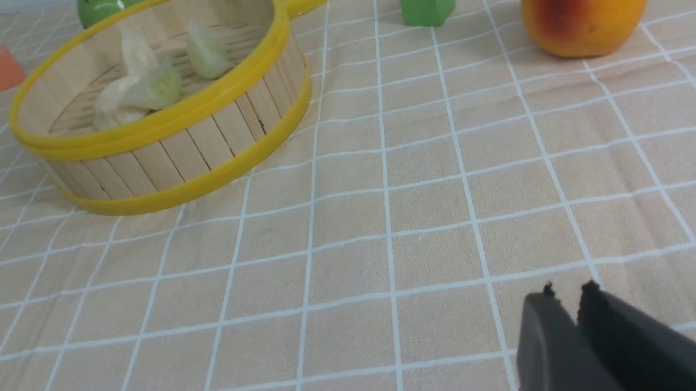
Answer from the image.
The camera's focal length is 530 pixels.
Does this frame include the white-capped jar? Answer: no
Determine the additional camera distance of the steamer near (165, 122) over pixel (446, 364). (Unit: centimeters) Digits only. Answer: 10.3
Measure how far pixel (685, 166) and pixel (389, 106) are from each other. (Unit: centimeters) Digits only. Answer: 19.6
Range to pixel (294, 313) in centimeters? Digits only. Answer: 28.5
